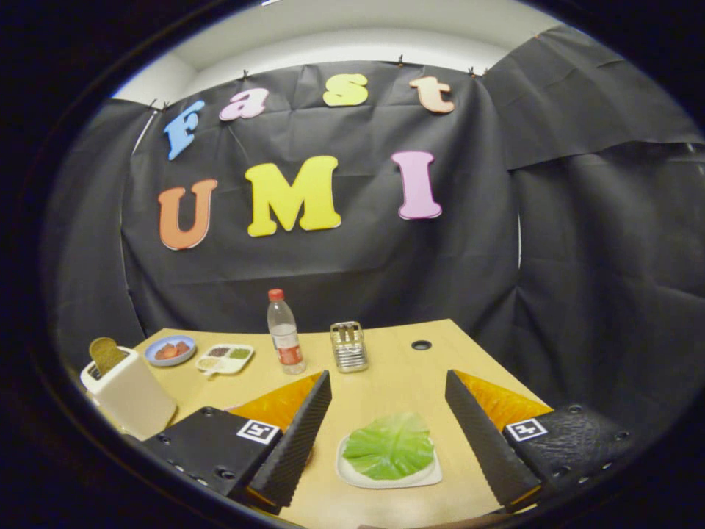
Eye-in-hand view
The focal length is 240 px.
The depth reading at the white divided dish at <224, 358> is 22 in.
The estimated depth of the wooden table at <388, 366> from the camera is 20 in.
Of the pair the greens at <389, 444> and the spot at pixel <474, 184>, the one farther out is the spot at pixel <474, 184>.
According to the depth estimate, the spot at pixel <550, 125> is 17 in from the camera.
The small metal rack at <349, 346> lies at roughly 20 in from the camera.
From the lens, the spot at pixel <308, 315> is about 35 in away.
